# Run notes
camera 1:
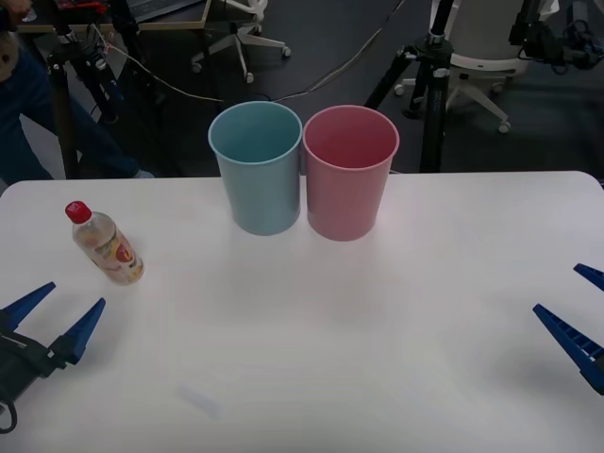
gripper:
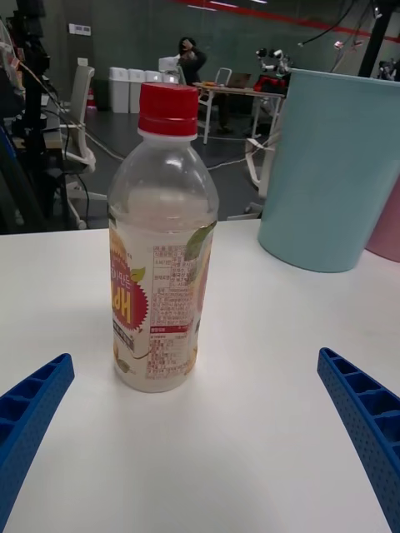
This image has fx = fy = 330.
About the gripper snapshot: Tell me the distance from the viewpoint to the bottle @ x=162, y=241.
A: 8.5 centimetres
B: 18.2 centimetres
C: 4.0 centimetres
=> B
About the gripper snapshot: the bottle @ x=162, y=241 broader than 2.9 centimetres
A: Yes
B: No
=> A
